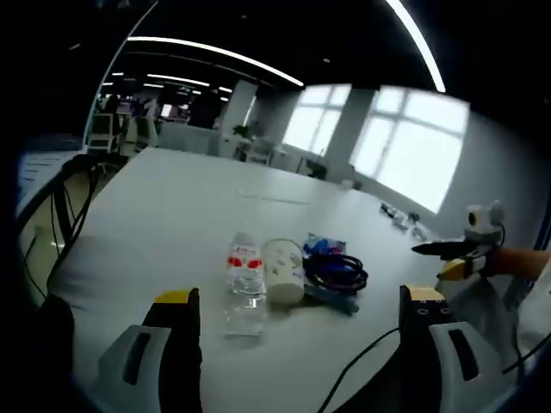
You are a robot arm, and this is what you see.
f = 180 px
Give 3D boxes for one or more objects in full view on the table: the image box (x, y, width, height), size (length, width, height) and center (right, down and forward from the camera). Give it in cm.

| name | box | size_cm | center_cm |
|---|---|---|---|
| clear plastic water bottle | [226, 232, 41, 104] | [15.8, 4.2, 5.5] | [-4.8, 9.2, 23.1] |

